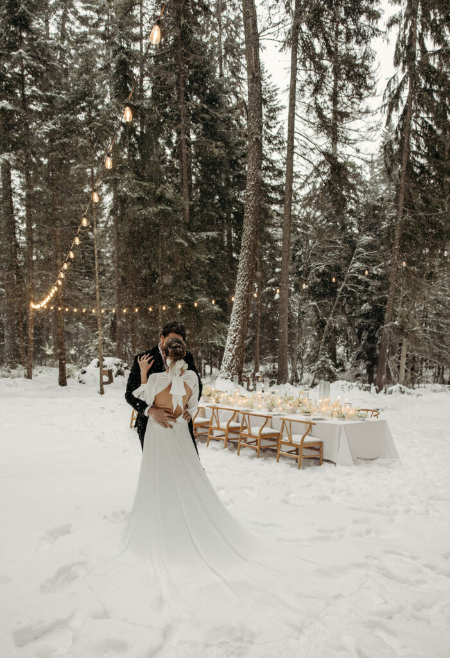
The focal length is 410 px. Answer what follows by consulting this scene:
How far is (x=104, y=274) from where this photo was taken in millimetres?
27359

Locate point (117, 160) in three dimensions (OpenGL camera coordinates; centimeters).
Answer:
(-449, 706, -1702)

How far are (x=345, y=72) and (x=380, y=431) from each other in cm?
1351

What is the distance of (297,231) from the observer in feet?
66.4

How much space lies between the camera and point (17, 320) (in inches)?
776

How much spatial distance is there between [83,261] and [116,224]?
480 centimetres

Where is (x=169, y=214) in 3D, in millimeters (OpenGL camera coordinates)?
(-2361, 4900, -17375)

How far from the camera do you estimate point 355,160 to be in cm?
1670

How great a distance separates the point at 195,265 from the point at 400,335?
366 inches

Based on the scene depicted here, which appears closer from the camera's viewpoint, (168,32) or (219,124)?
(168,32)

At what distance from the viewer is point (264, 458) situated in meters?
7.42

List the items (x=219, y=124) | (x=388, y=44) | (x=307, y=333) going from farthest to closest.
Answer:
(x=307, y=333), (x=219, y=124), (x=388, y=44)

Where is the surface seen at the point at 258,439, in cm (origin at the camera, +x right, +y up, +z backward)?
(61, -203, -744)

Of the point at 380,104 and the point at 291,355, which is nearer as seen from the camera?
the point at 380,104

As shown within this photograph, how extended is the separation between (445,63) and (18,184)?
19111mm

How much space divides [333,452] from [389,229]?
12.3 metres

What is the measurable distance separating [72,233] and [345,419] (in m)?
16.8

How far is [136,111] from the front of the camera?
17406 millimetres

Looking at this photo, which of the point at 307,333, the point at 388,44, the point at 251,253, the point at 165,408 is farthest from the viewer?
the point at 307,333

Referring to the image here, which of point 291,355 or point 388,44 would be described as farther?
point 291,355

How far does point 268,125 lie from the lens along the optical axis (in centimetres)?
2047

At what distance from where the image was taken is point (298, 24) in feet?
44.5

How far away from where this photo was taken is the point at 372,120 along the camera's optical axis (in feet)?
50.9
